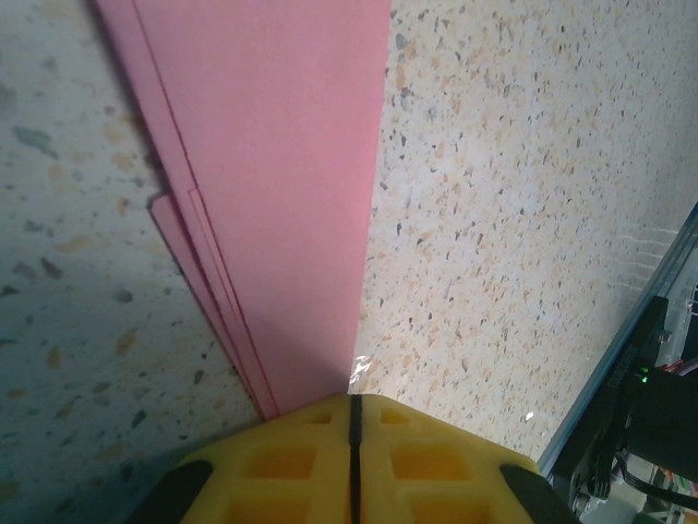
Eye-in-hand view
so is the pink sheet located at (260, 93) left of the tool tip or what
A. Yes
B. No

A.

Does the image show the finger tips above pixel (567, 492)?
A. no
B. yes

B.

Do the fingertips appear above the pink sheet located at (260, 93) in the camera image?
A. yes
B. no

B.

